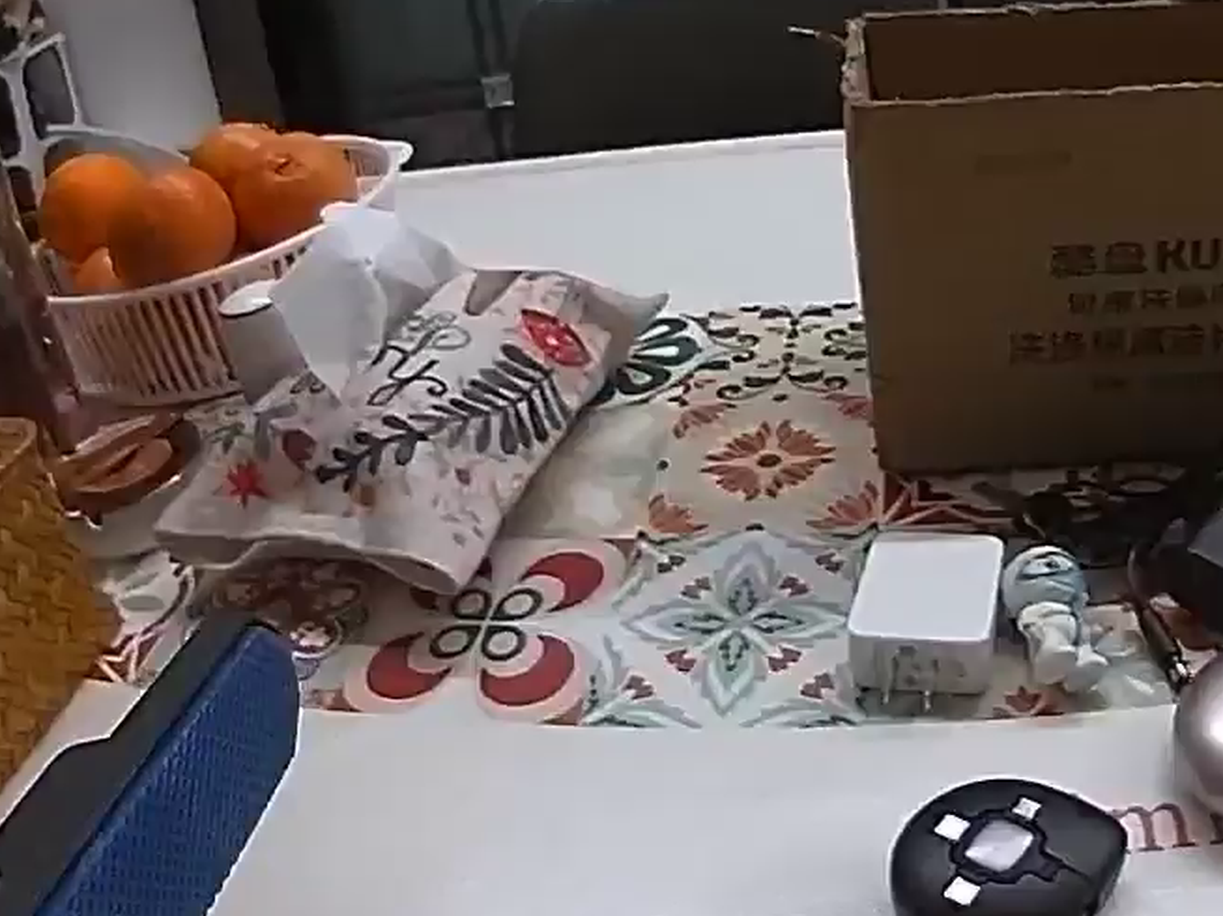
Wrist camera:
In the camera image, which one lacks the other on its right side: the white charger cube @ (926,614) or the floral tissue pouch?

the white charger cube

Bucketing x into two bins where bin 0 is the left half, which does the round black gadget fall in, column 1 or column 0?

column 1

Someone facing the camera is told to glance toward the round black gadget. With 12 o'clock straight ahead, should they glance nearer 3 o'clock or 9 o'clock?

9 o'clock

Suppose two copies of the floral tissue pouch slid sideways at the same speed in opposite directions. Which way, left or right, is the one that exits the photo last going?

right

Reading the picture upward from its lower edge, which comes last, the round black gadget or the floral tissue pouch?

the floral tissue pouch

